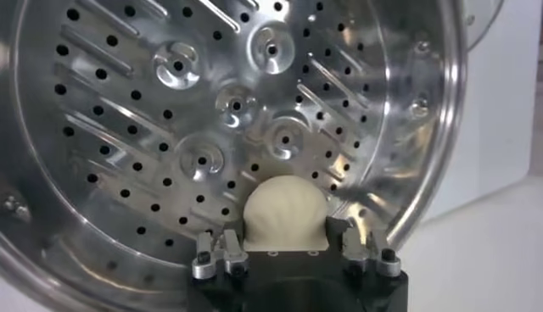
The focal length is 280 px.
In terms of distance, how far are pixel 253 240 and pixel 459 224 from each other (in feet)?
1.485

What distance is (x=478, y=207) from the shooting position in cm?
53.4

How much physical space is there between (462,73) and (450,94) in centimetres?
1.5

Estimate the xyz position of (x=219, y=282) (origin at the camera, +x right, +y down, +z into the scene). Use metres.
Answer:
(-0.028, 0.063, 0.144)

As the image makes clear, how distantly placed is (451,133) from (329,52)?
114 millimetres

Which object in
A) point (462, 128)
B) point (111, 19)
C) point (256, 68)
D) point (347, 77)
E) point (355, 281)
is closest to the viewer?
point (355, 281)

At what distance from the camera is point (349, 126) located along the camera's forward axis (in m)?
0.252

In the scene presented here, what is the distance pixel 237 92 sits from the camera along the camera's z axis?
21.8 cm

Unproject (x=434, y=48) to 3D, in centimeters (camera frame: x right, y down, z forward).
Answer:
(11.4, -7.9, 19.5)

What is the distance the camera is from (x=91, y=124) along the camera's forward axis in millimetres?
194

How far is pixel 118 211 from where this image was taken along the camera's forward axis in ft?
0.699

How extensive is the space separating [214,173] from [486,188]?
1.890ft

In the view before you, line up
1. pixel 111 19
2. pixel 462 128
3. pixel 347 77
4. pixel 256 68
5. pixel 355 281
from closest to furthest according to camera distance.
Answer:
pixel 355 281, pixel 111 19, pixel 256 68, pixel 347 77, pixel 462 128

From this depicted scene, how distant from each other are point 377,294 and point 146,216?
17.5 centimetres

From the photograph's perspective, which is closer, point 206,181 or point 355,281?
point 355,281

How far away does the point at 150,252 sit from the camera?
0.748 ft

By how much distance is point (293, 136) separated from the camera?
24.0 centimetres

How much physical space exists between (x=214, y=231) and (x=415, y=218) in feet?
0.582

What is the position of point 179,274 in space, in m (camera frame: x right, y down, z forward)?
(-0.081, 0.097, 0.240)

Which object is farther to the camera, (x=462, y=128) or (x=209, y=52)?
(x=462, y=128)

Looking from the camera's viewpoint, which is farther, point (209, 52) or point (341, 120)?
point (341, 120)

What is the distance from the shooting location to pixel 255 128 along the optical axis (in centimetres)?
22.9

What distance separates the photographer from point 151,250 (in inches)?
8.97
